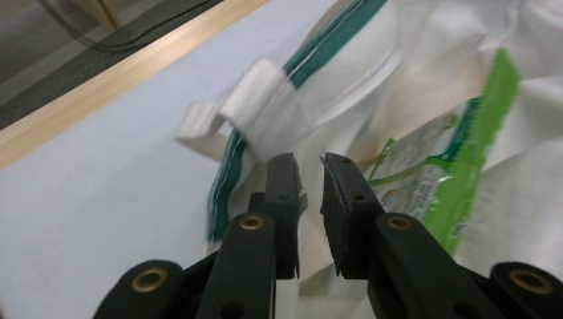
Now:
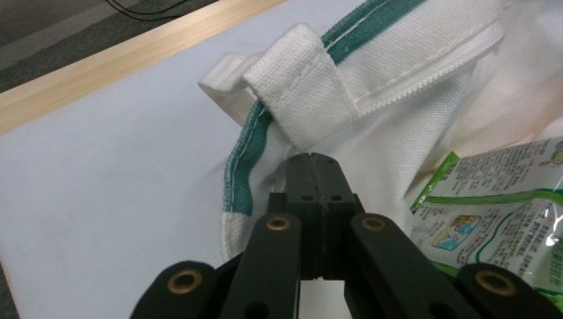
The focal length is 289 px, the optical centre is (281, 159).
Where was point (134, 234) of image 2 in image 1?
[118, 253]
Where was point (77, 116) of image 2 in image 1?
[54, 153]
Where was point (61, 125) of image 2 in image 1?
[39, 164]
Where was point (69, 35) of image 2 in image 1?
[44, 76]
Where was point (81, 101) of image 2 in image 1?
[56, 139]
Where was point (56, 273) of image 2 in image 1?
[48, 299]
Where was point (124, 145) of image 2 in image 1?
[100, 174]
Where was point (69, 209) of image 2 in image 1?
[55, 239]
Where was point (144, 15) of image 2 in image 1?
[115, 47]
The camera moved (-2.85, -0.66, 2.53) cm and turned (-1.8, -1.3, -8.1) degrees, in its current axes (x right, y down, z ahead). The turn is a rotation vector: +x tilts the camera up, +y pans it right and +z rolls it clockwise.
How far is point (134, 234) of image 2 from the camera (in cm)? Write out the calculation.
In image 1: (118, 253)
Lens distortion: small
With the camera's turn undone = (118, 253) rotated by (1.8, 1.3, 8.1) degrees = (117, 219)
Shift in x = 117 - 134 = -17 px
Pixels from centre = 117 - 281 = -164 px
Depth = (focal length * move right - pixels from centre * move ahead) / shift = (289 * (-2.85) - (-164) * 2.53) / (-17) = (-823.65 - (-414.92)) / (-17) = -408.73 / (-17) = 24.0 cm
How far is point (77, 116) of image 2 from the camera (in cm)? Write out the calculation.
In image 1: (54, 153)
Lens distortion: small
With the camera's turn undone = (54, 153) rotated by (1.8, 1.3, 8.1) degrees = (67, 113)
Shift in x = 67 - 77 = -10 px
Pixels from centre = 67 - 281 = -214 px
Depth = (focal length * move right - pixels from centre * move ahead) / shift = (289 * (-2.85) - (-214) * 2.53) / (-10) = (-823.65 - (-541.42)) / (-10) = -282.23 / (-10) = 28.2 cm
